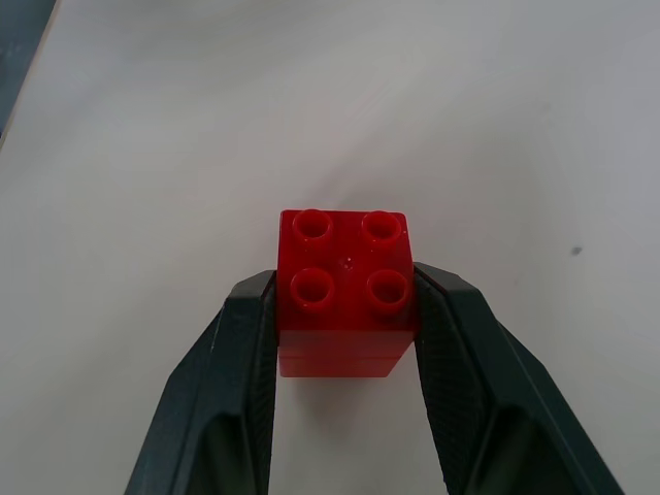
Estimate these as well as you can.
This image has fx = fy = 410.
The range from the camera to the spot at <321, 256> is 9 centimetres.
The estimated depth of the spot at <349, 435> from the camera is 10 centimetres.
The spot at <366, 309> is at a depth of 8 centimetres.
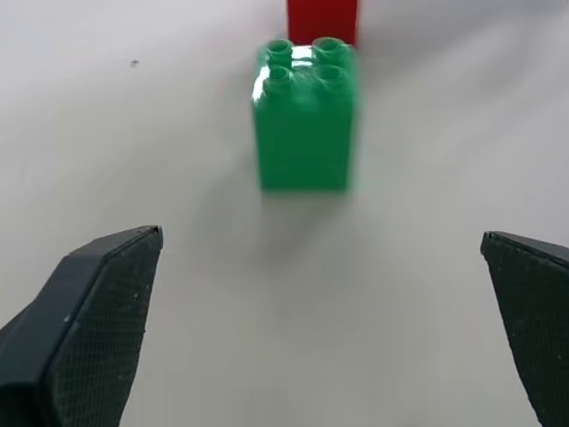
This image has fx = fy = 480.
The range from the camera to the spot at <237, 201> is 17 centimetres.
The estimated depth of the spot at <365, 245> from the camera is 15 centimetres.
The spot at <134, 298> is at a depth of 8 centimetres.
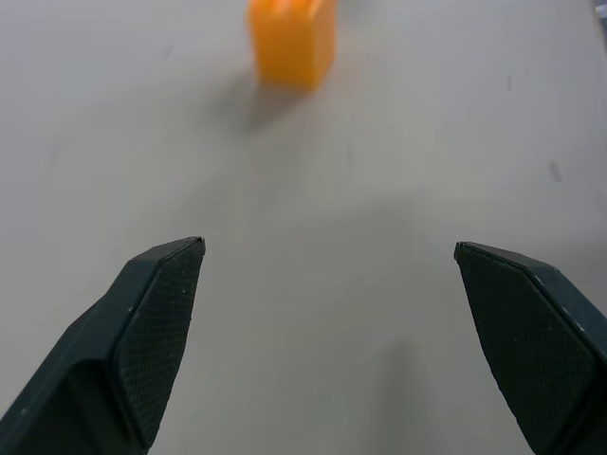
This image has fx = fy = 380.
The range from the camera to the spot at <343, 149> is 16 centimetres.
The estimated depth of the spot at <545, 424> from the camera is 6 centimetres.
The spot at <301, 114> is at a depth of 18 centimetres.
